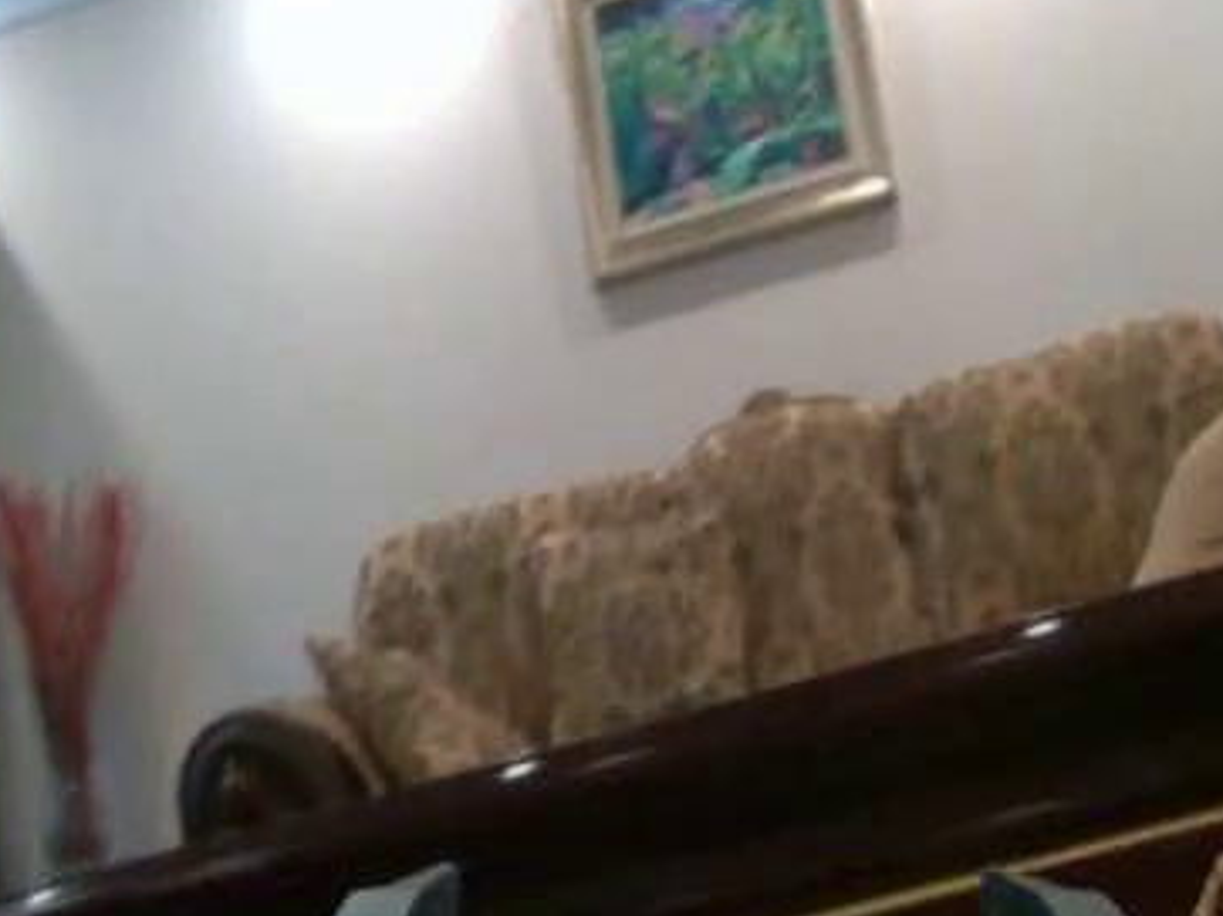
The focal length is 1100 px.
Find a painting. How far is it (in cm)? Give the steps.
Position in the image: (717, 55)
Endpoints: (576, 109), (869, 58)
Size in pixels = √((869 − 576)² + (109 − 58)²) = 297 px
Real size ≈ 76.1 cm
Distance = focal length × real size / size in pixels = 1100 × 76.1 / 297 = 281.9 cm
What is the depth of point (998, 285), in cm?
273.4
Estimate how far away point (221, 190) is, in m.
2.957
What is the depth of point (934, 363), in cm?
273.4
